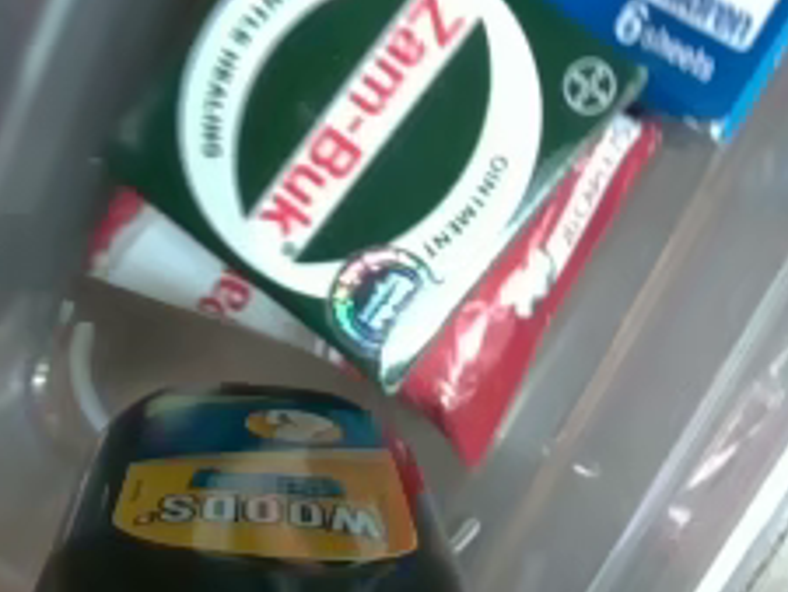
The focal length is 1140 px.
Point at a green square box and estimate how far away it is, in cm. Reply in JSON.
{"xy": [379, 103], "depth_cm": 17.5}
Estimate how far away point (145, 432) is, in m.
0.15
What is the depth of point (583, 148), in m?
0.17
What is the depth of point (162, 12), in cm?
23.7
